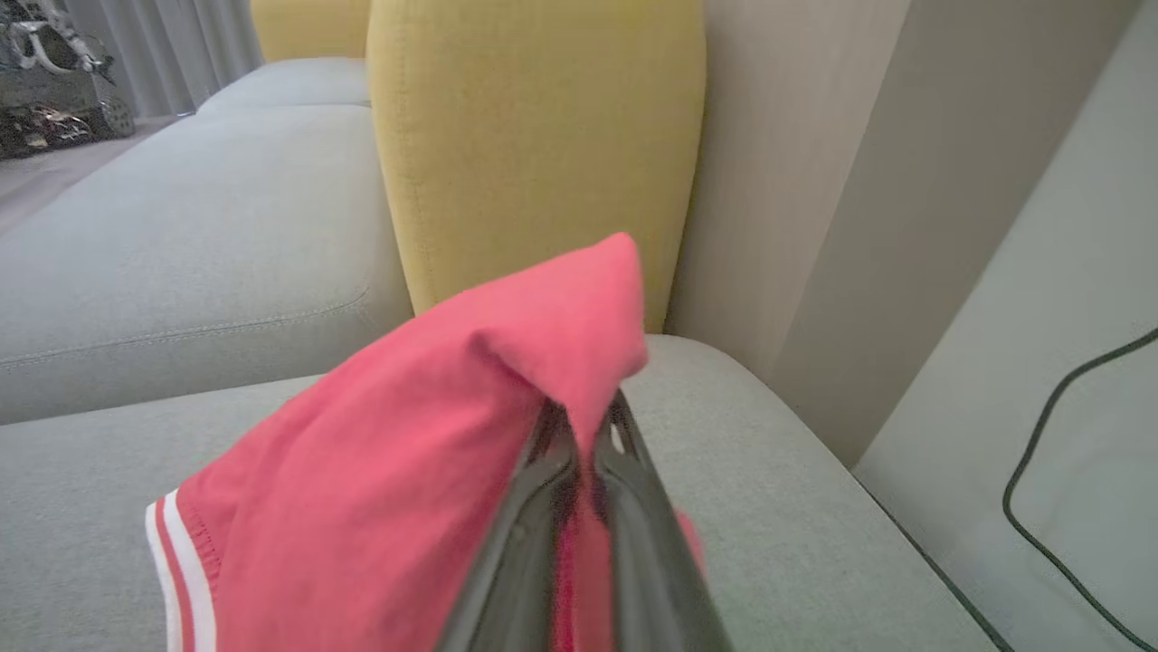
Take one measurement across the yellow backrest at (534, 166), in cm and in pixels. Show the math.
Actual span ~ 30.0 cm
Endpoints: (381, 166), (696, 166)
Apparent span = 696 - 381 = 315 px
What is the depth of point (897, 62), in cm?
27.6
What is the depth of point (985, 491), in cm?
46.9
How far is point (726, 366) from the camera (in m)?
0.411
